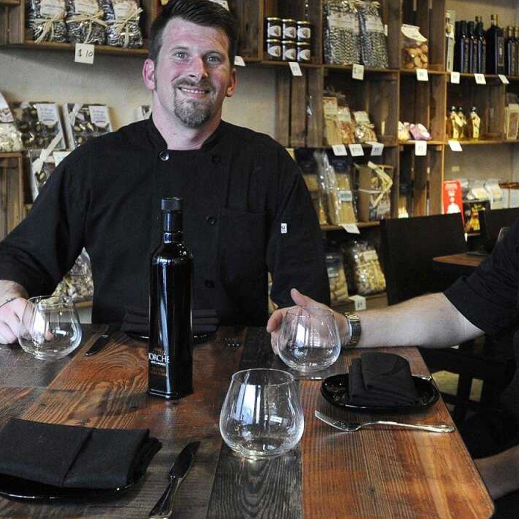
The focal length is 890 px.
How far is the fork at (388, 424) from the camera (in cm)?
132.5
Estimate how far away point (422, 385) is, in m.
1.46
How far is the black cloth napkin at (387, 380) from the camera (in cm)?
143.4
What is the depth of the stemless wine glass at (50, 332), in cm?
165.6
